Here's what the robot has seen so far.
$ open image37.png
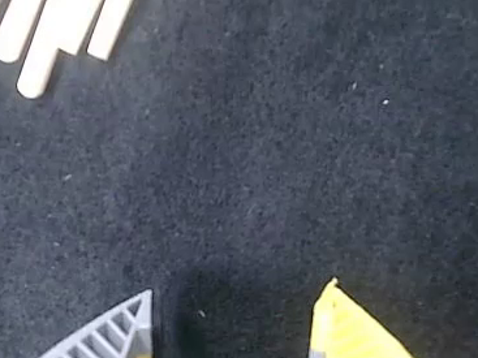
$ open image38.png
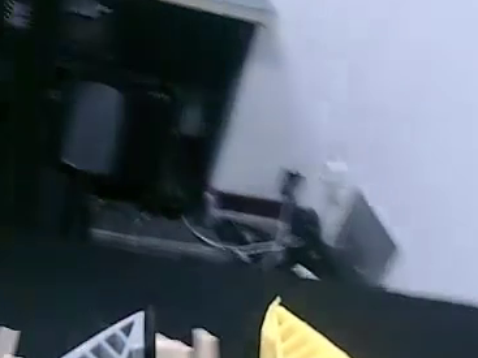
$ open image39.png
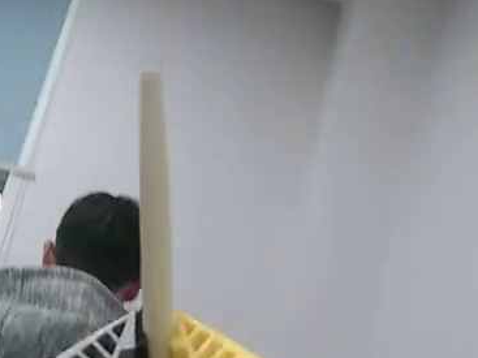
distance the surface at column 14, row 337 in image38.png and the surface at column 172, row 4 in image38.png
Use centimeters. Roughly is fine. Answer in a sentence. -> I'd say 114 cm.
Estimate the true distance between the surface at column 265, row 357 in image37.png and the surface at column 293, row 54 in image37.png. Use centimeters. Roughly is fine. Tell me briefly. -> Estimated: 6 cm.
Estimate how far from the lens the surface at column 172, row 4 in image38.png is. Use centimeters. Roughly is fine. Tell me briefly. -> About 141 cm.
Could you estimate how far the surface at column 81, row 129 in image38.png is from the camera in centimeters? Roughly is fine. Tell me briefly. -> Roughly 80 cm from the viewpoint.
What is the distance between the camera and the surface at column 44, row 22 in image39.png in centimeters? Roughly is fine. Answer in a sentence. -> It's about 214 cm away.
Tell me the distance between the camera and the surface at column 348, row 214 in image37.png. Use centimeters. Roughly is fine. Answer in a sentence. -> That's 13 cm.
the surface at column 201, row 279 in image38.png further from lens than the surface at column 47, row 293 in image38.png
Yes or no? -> Yes.
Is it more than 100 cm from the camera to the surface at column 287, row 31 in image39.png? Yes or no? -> Yes.
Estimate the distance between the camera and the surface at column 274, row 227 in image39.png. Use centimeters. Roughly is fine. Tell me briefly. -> Somewhere near 194 cm.
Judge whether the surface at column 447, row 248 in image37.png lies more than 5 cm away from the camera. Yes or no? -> Yes.
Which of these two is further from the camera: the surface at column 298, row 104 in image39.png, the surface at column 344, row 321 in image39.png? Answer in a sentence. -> The surface at column 298, row 104 in image39.png is the more distant one.
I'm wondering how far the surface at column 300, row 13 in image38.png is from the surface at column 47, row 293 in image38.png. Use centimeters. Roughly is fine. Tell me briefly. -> roughly 129 cm
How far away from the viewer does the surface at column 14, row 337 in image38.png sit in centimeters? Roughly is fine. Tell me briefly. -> Looks like 40 cm.
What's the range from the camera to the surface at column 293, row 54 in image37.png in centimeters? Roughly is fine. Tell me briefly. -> Roughly 13 cm from the viewpoint.
